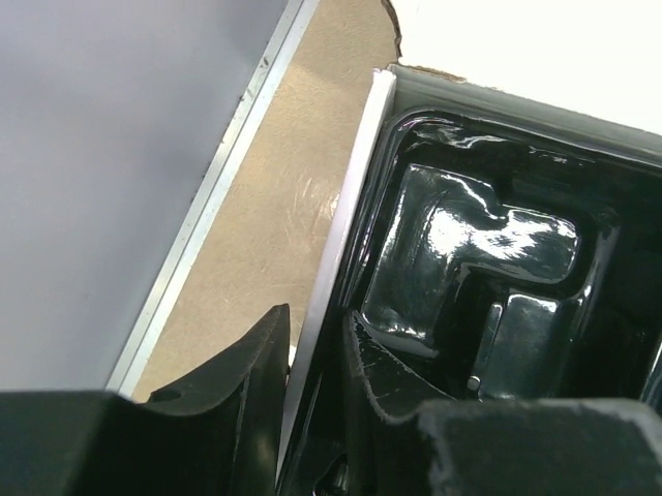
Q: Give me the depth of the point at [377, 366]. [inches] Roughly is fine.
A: 4 in
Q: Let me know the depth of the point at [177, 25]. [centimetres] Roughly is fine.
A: 17 cm
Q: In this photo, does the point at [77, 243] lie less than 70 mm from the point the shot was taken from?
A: no
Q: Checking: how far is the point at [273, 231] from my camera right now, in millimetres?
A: 193 mm
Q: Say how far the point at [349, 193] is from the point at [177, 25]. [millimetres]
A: 123 mm
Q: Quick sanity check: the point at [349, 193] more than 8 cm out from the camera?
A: yes
